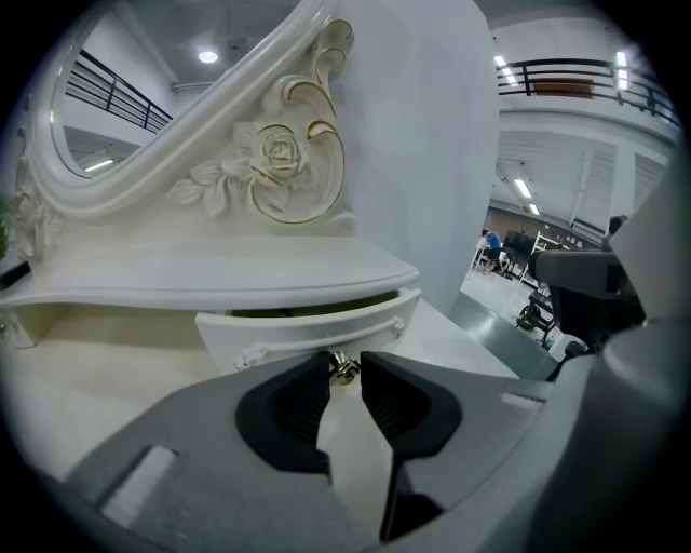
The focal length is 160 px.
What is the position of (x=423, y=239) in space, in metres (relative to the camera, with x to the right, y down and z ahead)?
(0.196, -0.088, 0.381)

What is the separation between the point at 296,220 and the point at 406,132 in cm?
27.6

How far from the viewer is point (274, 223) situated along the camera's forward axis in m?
0.19

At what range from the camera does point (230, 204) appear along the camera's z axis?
0.16 metres

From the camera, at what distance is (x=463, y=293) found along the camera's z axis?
8.086 feet

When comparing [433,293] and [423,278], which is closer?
[423,278]

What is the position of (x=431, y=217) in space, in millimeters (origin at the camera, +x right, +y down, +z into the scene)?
(210, -139, 361)

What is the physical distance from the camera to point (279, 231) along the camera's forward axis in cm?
20.1

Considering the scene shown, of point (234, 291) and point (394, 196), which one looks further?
point (394, 196)

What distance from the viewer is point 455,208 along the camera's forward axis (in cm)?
38.7

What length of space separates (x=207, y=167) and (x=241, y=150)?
0.144 feet

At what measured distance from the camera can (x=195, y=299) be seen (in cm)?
7.6

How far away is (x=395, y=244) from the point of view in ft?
1.15

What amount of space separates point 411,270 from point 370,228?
173mm

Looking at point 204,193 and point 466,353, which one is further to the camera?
point 466,353

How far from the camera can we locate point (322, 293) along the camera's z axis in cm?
10.6

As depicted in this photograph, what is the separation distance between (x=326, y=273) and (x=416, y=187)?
307mm
